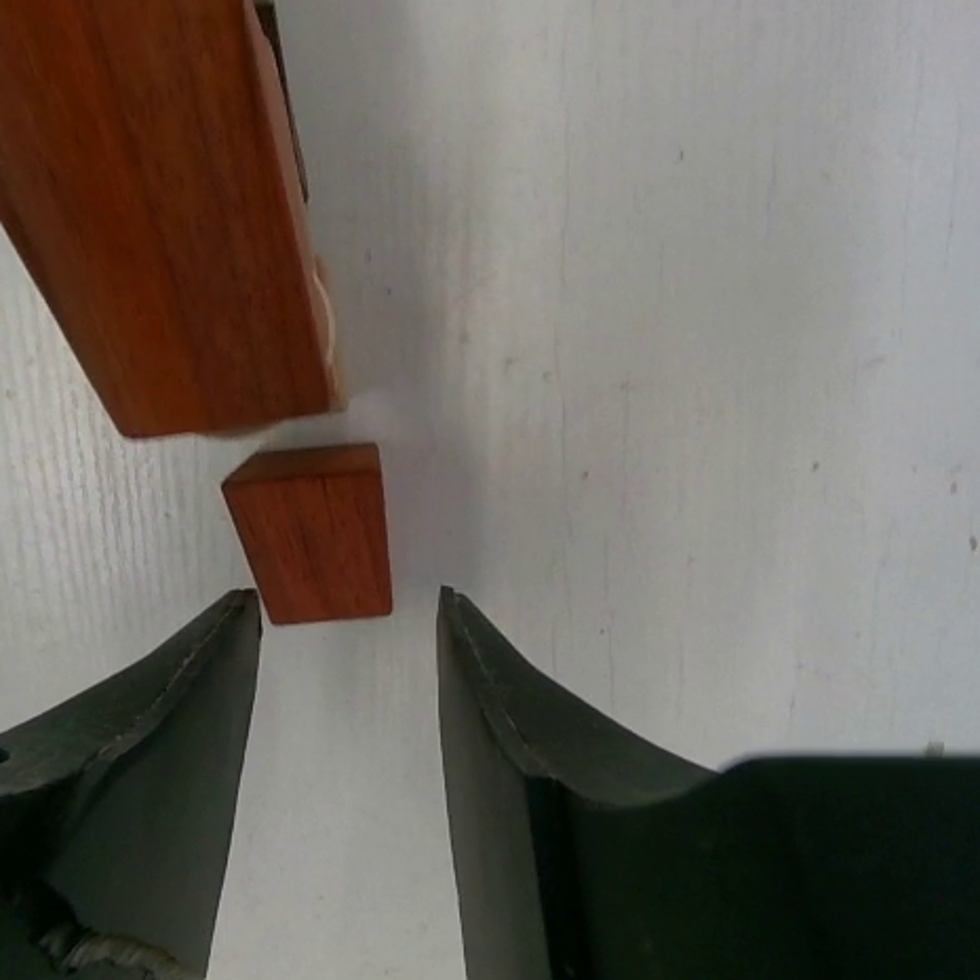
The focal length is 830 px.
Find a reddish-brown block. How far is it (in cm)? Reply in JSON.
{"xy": [306, 506], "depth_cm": 15.9}
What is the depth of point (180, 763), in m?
0.092
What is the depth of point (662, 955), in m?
0.041
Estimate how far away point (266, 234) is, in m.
0.089
